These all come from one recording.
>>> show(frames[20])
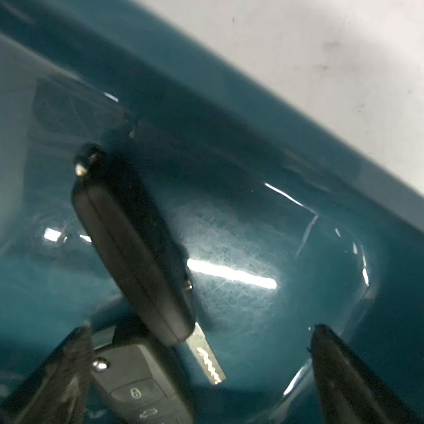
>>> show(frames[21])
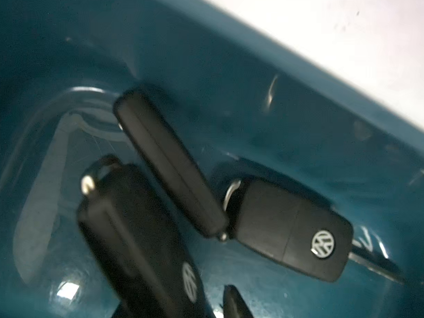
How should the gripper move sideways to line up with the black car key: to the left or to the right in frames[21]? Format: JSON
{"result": "right"}
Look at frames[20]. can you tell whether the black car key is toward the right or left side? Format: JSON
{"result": "left"}
